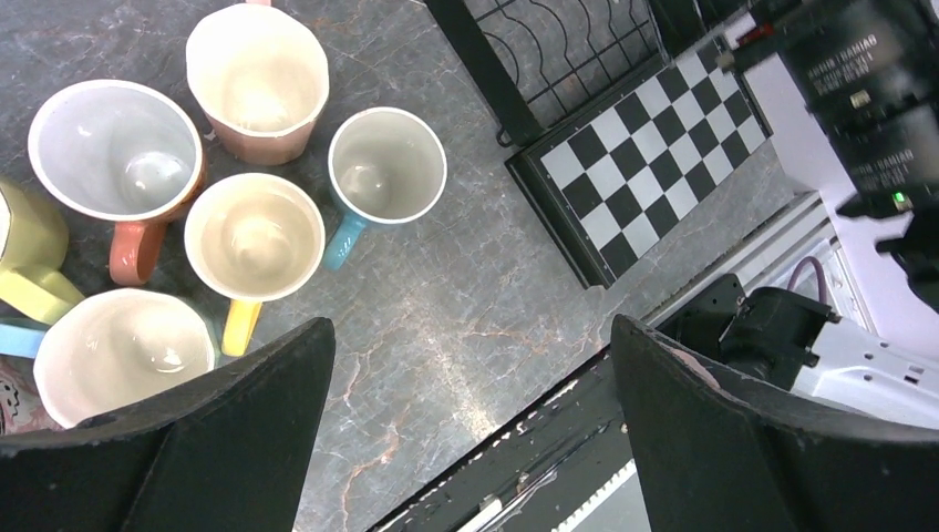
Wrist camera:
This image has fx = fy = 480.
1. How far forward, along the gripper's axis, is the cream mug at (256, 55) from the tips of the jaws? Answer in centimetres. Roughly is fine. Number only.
24
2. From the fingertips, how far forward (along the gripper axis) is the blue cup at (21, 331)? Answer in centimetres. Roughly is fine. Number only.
5
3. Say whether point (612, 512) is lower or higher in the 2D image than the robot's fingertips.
Lower
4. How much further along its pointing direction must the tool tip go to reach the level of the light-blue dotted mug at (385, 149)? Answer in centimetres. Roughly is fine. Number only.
24
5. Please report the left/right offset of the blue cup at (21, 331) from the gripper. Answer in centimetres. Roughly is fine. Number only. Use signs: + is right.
-24
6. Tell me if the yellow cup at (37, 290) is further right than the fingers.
No
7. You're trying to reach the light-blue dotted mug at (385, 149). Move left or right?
left
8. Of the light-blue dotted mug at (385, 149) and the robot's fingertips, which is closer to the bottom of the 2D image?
The robot's fingertips
